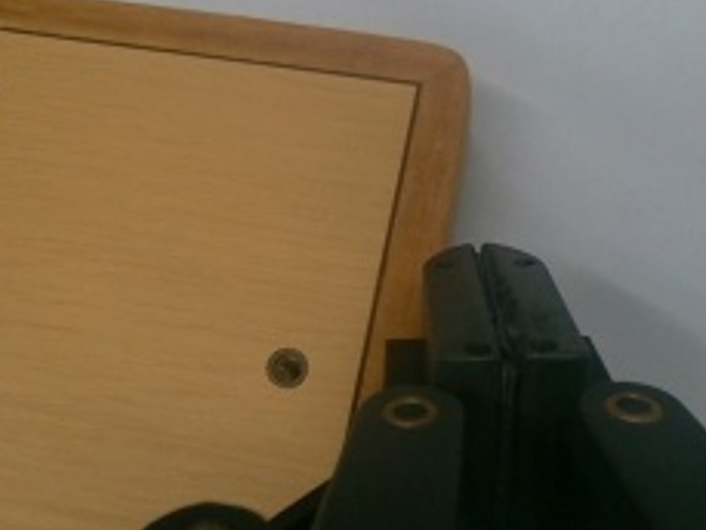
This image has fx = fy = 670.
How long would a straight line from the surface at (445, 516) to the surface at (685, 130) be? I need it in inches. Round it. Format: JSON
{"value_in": 4}
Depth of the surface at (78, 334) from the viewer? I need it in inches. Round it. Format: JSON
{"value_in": 4}
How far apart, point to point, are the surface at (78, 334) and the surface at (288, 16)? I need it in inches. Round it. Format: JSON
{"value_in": 3}
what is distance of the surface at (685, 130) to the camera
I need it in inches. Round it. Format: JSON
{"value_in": 5}
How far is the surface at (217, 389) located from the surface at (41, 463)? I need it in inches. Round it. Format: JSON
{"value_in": 1}
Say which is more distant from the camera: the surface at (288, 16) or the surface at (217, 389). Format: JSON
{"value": "surface at (288, 16)"}
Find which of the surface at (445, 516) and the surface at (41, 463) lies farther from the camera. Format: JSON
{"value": "surface at (41, 463)"}
